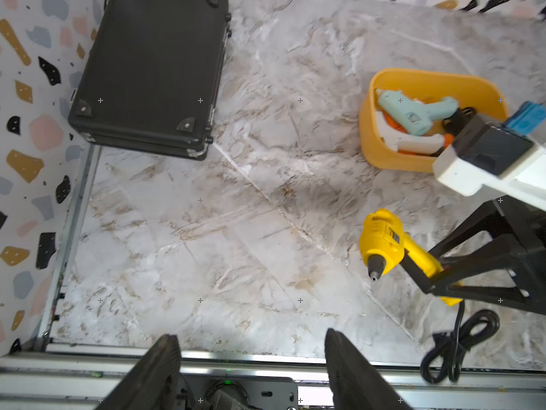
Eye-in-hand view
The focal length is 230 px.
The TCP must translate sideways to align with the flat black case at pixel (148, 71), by 16.6 cm to the left.
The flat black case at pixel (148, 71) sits 36.7 cm from the camera.
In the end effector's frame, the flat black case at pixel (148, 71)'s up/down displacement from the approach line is 11.3 cm up.
